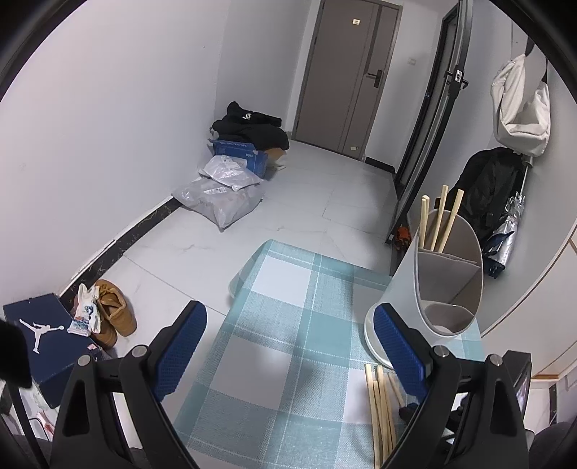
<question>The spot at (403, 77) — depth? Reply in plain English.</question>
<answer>Roughly 153.9 centimetres.</answer>
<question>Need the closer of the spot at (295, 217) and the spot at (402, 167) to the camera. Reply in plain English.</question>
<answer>The spot at (295, 217), by the look of it.</answer>
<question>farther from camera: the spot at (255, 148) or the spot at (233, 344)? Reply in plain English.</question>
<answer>The farther one is the spot at (255, 148).</answer>
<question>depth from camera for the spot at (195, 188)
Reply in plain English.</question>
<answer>I'd say 104.7 centimetres.</answer>
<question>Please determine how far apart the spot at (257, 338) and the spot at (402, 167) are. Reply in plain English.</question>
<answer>Just about 230.0 centimetres.</answer>
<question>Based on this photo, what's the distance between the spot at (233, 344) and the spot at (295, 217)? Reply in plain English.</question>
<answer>Around 102.0 centimetres, point to point.</answer>
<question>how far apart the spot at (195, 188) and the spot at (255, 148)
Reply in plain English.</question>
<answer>Close to 39.5 centimetres.</answer>
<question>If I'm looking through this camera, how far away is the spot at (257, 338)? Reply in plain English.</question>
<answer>Close to 24.5 centimetres.</answer>
